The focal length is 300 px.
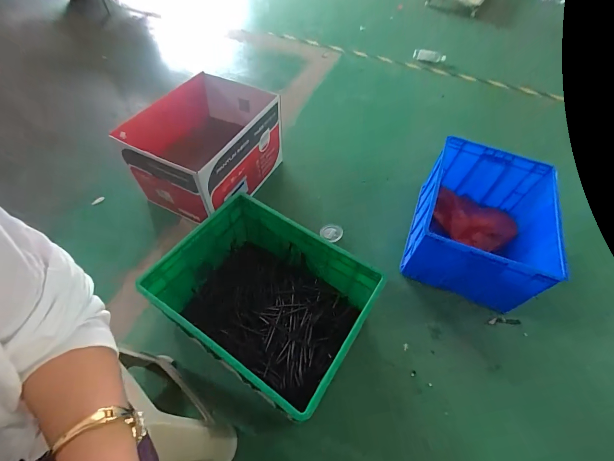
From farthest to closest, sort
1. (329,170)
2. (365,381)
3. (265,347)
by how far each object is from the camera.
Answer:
(329,170)
(365,381)
(265,347)

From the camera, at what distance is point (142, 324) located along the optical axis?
3.171 ft

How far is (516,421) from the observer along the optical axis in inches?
33.63

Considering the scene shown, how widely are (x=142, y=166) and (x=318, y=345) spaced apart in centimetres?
84.9

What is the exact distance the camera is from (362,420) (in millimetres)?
909

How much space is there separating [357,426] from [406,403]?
0.16m

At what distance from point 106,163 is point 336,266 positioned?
1.02 m

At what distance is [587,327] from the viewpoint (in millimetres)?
997

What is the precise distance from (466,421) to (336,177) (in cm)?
103.7

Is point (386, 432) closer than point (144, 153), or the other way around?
point (386, 432)

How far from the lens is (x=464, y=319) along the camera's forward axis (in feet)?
3.35

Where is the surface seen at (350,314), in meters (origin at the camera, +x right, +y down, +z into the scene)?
(0.136, 0.259, 0.927)

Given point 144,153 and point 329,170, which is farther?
point 329,170

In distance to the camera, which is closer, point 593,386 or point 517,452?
point 517,452

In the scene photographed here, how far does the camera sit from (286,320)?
91.1 cm

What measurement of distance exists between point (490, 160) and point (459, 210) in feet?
0.74

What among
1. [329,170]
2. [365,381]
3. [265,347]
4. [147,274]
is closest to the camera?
[147,274]

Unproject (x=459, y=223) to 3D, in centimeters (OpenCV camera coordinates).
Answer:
(59.1, -2.9, 115.7)

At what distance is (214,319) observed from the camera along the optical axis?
0.90 meters

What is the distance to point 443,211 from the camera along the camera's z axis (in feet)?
3.89

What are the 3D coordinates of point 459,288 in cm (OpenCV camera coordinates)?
(51.2, 19.6, 100.5)

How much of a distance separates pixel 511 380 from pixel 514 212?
0.70 meters

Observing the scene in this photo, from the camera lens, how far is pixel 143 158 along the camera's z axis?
3.311 feet
